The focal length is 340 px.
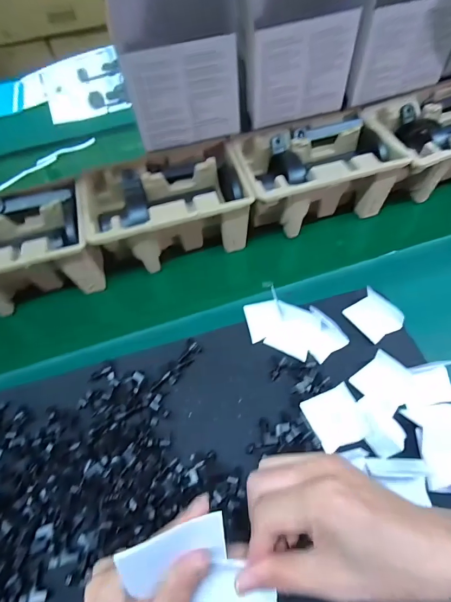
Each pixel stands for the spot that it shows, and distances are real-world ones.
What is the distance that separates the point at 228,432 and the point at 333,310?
0.689 feet

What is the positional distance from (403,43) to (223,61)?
0.261 m

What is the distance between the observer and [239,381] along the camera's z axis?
1.372 ft

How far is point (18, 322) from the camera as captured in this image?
52.9 centimetres

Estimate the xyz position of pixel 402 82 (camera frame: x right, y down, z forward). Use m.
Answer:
(0.273, -0.337, 0.519)

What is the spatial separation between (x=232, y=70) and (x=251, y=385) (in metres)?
0.407

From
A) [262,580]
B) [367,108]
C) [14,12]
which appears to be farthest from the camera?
[14,12]

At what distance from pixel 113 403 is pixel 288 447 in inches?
8.05

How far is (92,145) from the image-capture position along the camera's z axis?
70.7 cm

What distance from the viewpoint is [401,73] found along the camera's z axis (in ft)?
1.658

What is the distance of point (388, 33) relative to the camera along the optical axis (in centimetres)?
45.8

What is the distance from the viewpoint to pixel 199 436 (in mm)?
386

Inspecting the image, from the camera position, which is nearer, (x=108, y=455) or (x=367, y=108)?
(x=108, y=455)

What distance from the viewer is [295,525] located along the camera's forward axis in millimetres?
184

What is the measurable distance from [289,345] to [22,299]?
1.302ft

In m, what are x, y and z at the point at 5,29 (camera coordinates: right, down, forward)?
(-0.762, -0.938, 1.163)

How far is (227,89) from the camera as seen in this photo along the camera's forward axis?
0.459 m

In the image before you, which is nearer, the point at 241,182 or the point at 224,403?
the point at 224,403

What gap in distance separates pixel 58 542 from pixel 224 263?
0.410m

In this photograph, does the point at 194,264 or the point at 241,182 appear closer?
the point at 241,182

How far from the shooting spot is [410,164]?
46.8 centimetres

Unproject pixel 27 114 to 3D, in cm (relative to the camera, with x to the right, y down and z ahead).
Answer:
(-45.1, -42.6, 76.8)

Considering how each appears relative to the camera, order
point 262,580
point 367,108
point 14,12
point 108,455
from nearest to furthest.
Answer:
point 262,580, point 108,455, point 367,108, point 14,12
